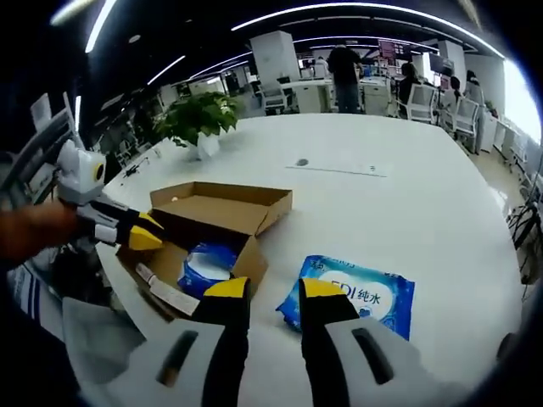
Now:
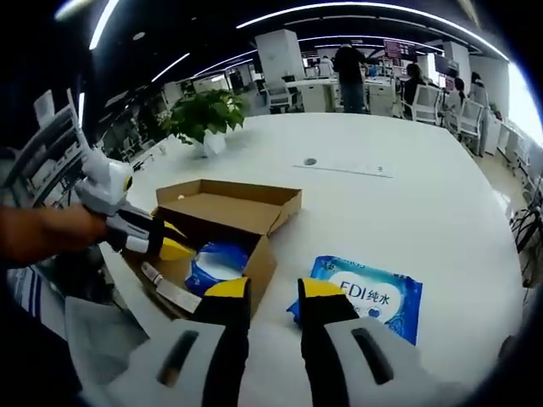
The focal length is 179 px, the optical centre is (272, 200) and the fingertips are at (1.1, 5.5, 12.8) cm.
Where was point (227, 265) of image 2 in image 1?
[216, 265]
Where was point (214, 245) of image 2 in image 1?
[205, 245]
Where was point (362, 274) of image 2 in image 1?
[352, 273]
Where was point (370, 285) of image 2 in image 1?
[360, 284]
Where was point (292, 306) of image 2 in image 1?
[281, 306]
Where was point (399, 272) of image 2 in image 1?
[390, 271]
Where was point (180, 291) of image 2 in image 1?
[173, 291]
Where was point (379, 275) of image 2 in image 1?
[369, 275]
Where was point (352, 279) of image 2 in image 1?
[341, 278]
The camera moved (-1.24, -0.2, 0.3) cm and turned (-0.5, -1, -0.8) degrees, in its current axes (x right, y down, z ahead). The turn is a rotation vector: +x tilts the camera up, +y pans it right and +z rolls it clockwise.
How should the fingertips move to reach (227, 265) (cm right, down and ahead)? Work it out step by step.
Match in image 1: (216, 265)
Lens distortion: small
With the camera's turn undone = (216, 265) rotated by (0.5, 1, 0.8) degrees = (219, 262)
Parallax in x = 219 - 227 = -8 px, too small to triangulate
Estimated depth ≈ 26.1 cm
Right of the camera ≈ -6.9 cm
Down from the camera ≈ 10.2 cm
Offset = (right, down, depth) - fingertips = (-6.9, 10.2, 26.1) - (1.1, 5.5, 12.8) = (-8.0, 4.7, 13.3) cm
Would closing now pinch that exact spot? no
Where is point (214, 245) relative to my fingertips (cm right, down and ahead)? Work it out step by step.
Match in image 1: (205, 245)
Lens distortion: small
With the camera's turn undone = (205, 245) rotated by (0.5, 1, 0.8) degrees = (208, 242)
Parallax in x = 208 - 214 = -6 px, too small to triangulate
Estimated depth ≈ 29.3 cm
Right of the camera ≈ -10.1 cm
Down from the camera ≈ 7.9 cm
Offset = (right, down, depth) - fingertips = (-10.1, 7.9, 29.3) - (1.1, 5.5, 12.8) = (-11.2, 2.4, 16.5) cm
Would closing now pinch that exact spot? no
